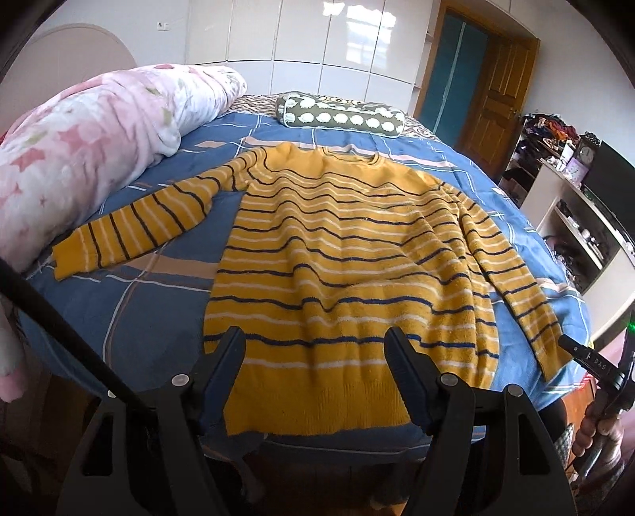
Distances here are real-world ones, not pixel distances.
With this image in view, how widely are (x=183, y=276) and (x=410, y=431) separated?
0.902 ft

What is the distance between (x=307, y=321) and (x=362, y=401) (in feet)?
0.269

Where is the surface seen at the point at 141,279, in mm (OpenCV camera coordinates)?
(-190, 14, 217)

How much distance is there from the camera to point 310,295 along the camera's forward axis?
8.56 inches

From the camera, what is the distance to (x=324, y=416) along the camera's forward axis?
0.163m

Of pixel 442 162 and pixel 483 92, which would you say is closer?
pixel 442 162

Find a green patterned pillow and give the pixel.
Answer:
(341, 115)

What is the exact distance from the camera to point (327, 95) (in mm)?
1756

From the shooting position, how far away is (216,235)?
0.942ft

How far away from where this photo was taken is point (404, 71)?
154.1 cm

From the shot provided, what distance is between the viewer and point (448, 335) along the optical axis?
21.1cm

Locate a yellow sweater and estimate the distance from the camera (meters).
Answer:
(349, 270), 0.269 meters

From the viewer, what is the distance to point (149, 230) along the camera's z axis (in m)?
0.259

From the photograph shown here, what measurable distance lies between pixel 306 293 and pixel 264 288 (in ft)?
0.139

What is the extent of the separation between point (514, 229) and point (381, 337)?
1.454 ft

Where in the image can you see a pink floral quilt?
(79, 158)

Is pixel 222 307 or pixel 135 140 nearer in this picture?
pixel 222 307

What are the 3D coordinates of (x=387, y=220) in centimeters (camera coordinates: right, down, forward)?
(10.5, -6.7, 34.2)

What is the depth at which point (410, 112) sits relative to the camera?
89.15 inches

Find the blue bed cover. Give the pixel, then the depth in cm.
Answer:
(158, 293), 21.0 cm

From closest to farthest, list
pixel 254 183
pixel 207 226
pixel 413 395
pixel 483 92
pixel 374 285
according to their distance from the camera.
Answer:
1. pixel 413 395
2. pixel 374 285
3. pixel 207 226
4. pixel 254 183
5. pixel 483 92
